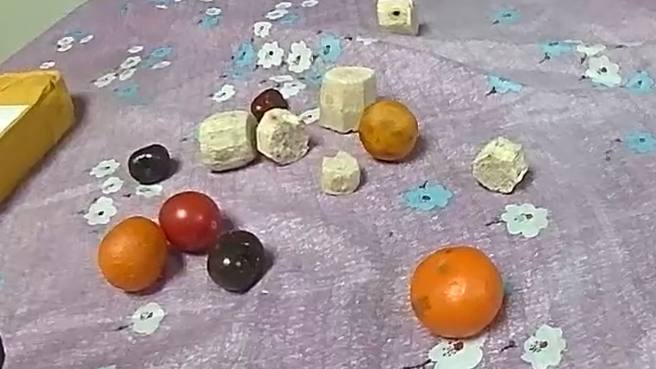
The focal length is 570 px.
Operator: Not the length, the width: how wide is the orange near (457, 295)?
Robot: 33 millimetres.
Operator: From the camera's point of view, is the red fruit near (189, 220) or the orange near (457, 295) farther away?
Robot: The red fruit.
